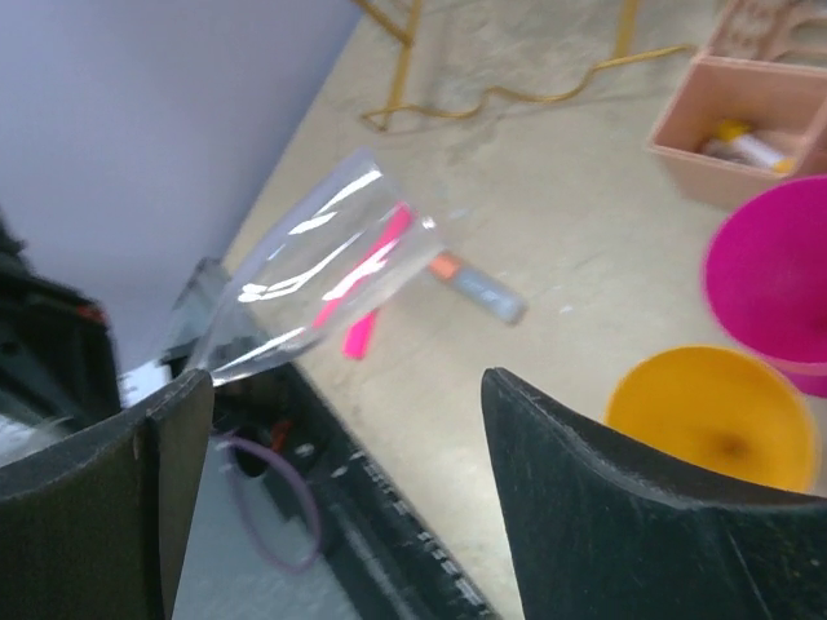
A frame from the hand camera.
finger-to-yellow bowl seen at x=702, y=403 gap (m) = 0.246
